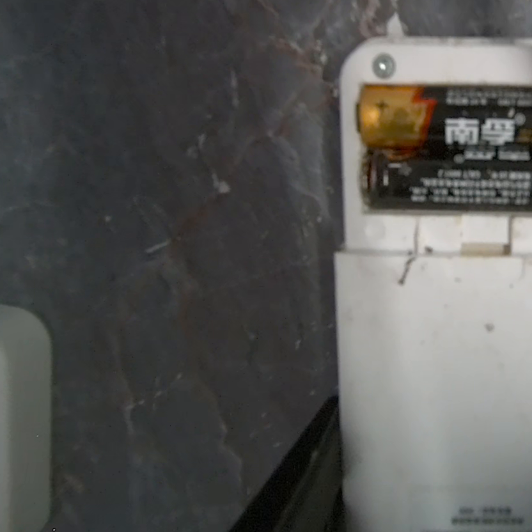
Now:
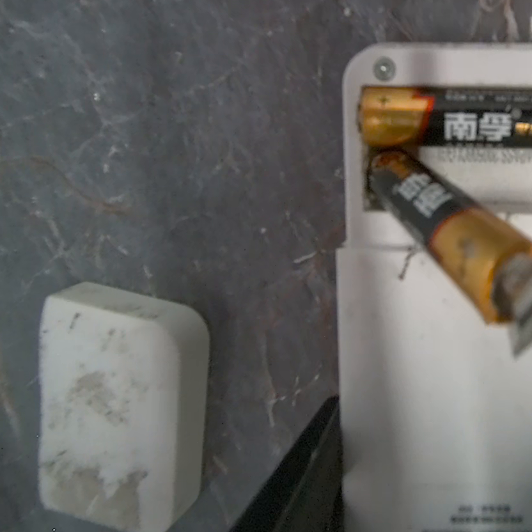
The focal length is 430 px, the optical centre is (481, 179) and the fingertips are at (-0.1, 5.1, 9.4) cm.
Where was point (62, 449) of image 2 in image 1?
out of view
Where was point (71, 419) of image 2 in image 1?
out of view
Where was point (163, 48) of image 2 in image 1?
out of view
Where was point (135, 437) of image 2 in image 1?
out of view
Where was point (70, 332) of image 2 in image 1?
out of view
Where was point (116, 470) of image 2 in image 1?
out of view
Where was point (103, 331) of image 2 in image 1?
out of view
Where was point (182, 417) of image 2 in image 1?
[16, 432]
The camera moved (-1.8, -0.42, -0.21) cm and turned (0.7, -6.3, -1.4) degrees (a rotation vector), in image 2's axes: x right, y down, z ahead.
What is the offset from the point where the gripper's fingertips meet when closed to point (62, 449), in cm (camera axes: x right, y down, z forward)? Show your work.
Same point in image 1: out of view, so can't triangulate
Depth ≈ 10.7 cm
Right of the camera ≈ -10.5 cm
Down from the camera ≈ 6.3 cm
From the fingertips = (right, down, depth) − fingertips = (-10.5, 6.3, 10.7) − (-0.1, 5.1, 9.4) = (-10.4, 1.2, 1.3) cm
Would closing now pinch that exact spot? no
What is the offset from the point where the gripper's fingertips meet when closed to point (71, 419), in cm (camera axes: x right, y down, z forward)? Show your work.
Same point in image 1: out of view, so can't triangulate
Depth ≈ 10.6 cm
Right of the camera ≈ -10.2 cm
Down from the camera ≈ 5.6 cm
From the fingertips = (right, down, depth) − fingertips = (-10.2, 5.6, 10.6) − (-0.1, 5.1, 9.4) = (-10.1, 0.5, 1.2) cm
Would closing now pinch that exact spot? no
